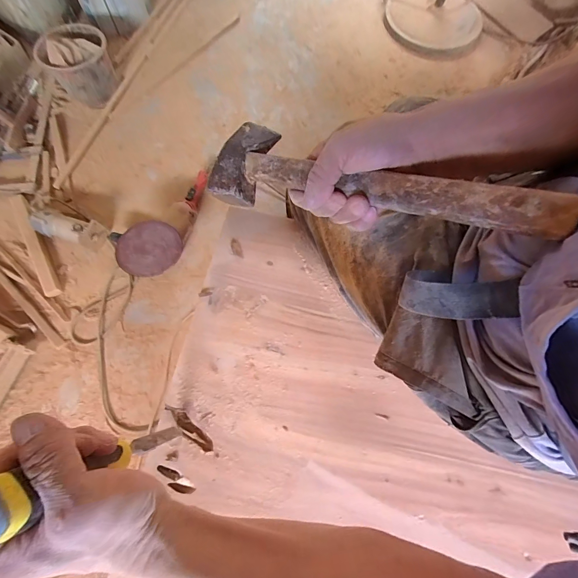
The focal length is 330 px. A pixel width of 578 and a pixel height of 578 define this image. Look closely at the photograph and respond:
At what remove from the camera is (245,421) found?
424 mm

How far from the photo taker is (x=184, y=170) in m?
1.218

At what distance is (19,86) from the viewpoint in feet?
3.995

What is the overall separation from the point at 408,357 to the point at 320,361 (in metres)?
0.141

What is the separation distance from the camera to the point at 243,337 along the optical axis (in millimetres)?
462

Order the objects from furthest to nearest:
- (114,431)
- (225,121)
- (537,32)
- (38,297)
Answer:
(537,32) → (225,121) → (38,297) → (114,431)

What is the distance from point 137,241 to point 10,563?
84.8 centimetres

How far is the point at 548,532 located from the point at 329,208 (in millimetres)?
471

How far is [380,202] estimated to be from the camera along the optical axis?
0.289 metres

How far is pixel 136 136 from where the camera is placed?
124.3 centimetres

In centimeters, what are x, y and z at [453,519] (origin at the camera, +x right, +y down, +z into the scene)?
(20.0, 28.2, 39.8)

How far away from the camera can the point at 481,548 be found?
0.388m

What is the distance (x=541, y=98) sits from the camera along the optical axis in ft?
0.869

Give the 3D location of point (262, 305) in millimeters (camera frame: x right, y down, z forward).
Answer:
(-39, 24, 481)

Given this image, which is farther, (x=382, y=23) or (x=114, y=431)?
(x=382, y=23)

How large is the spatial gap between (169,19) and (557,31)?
168.0 centimetres

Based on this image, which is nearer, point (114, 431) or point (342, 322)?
point (342, 322)

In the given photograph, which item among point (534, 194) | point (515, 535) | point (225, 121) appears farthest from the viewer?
point (225, 121)

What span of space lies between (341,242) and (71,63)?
124.9 centimetres

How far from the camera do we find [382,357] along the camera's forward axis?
35.7cm

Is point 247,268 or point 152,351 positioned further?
point 152,351

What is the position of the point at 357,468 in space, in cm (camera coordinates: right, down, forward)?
(8.6, 22.6, 41.1)

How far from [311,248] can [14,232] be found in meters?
1.057
